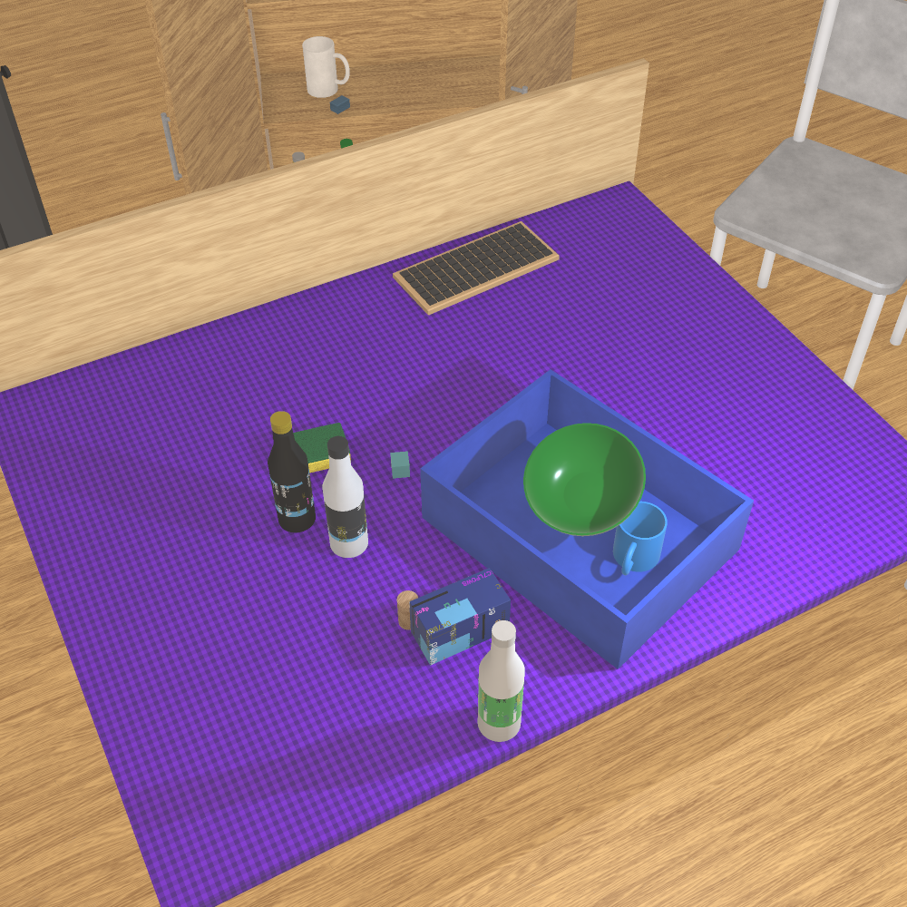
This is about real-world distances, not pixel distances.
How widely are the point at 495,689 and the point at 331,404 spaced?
2.333ft

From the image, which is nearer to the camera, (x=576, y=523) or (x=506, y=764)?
(x=576, y=523)

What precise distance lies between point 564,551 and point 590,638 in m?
0.175

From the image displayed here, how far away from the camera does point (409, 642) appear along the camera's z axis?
171.6cm

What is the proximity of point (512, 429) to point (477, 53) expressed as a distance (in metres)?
1.320

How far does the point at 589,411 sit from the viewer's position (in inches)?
74.63

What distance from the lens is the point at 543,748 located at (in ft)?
7.463

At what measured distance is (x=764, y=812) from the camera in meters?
2.187

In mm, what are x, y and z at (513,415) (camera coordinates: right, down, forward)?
(98, -61, 1897)

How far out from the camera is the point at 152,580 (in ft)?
5.881

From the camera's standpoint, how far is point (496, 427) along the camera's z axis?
187.5 centimetres

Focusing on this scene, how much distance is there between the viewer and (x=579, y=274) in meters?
2.269

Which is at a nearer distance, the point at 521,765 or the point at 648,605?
the point at 648,605

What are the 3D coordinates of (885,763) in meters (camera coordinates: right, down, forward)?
(0.830, 0.595, 2.252)

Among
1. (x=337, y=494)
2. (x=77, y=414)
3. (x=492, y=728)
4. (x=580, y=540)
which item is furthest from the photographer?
(x=77, y=414)

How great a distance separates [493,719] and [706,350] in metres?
0.877

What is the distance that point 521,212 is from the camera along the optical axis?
2.381 metres

